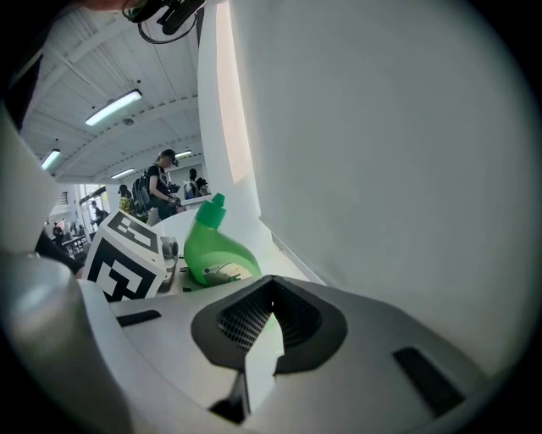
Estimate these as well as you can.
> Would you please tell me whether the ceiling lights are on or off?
The ceiling lights are on.
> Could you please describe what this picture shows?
A wide-angle view past a gripper shows a bottle and a cube with black-and-white marker patterns on a white surface, with people in a large bright room behind.
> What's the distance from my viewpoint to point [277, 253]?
The camera is separated from point [277, 253] by 59.1cm.
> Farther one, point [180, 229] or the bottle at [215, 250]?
Between point [180, 229] and the bottle at [215, 250], the more distant from the lens is point [180, 229].
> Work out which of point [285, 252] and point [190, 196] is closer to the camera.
For point [285, 252] versus point [190, 196], closer to the camera is point [285, 252].
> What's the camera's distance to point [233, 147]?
The distance between the lens and point [233, 147] is 44.1cm.
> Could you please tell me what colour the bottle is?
Green.
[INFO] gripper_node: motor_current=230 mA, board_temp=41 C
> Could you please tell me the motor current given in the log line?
The motor current is 230 mA.
